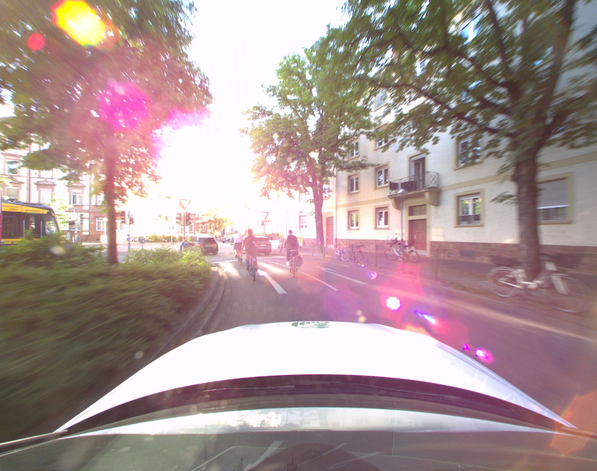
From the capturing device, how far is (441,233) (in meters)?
12.9

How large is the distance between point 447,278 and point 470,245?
17.1 feet

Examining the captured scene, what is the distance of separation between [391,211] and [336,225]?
5.91 m

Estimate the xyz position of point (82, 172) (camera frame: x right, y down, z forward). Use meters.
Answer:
(-7.69, -2.24, 8.58)

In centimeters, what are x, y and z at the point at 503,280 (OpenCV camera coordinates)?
(490, 107, 536)

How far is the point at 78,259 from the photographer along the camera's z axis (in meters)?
6.94

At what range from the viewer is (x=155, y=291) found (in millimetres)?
3548

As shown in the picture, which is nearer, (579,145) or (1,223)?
(579,145)

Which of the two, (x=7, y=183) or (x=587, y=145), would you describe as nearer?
(x=587, y=145)

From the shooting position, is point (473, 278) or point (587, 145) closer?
point (587, 145)

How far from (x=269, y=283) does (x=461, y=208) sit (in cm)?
1093

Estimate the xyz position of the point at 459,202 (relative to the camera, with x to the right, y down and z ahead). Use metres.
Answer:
(8.56, -1.72, 11.92)

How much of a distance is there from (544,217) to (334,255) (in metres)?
9.56

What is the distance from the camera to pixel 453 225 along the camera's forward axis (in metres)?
12.2

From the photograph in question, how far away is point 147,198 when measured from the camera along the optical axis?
28.7 feet

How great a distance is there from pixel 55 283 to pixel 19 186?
149 ft

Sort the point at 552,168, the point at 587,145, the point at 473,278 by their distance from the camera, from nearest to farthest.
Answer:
the point at 587,145 → the point at 473,278 → the point at 552,168

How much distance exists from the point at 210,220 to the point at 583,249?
53224 mm

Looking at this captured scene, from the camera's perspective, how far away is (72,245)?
6771mm

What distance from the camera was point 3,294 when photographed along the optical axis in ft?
9.30

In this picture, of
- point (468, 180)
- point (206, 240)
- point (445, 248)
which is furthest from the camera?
point (206, 240)

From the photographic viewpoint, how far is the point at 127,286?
10.7ft

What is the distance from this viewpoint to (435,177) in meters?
13.1
